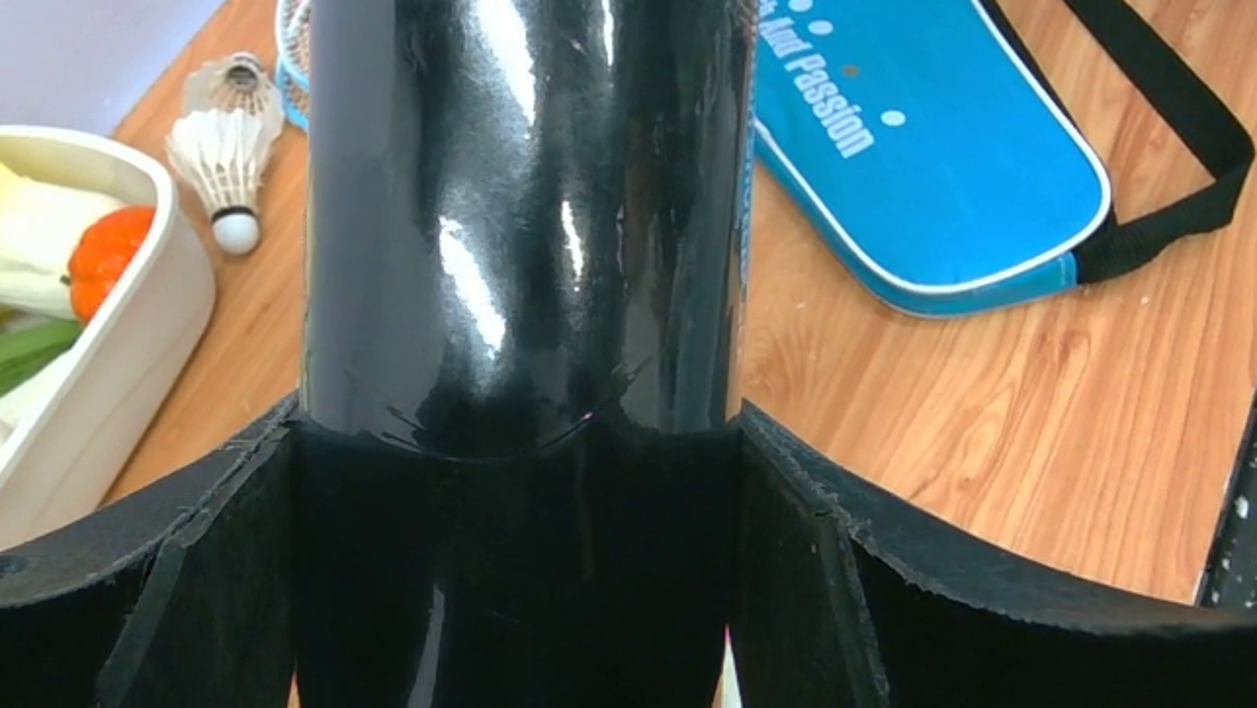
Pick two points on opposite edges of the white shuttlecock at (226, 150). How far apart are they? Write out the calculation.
True span ≈ 5.9 cm
Endpoints: (168, 138), (267, 159)
Span in pixels = √((267 − 168)² + (159 − 138)²) = 101 px
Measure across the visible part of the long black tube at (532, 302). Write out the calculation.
True span ≈ 5.6 cm
Endpoints: (310, 295), (740, 309)
Span in pixels = √((740 − 310)² + (309 − 295)²) = 430 px
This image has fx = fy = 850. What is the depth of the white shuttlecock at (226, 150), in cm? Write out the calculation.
Distance from the camera = focal length × true span / span in pixels = 850 × 5.9 / 101 = 49.7 cm
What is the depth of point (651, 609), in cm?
10.6
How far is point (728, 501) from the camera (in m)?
0.12
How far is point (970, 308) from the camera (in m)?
0.34
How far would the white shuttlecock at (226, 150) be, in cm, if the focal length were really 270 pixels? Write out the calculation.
Distance from the camera = focal length × true span / span in pixels = 270 × 5.9 / 101 = 15.8 cm
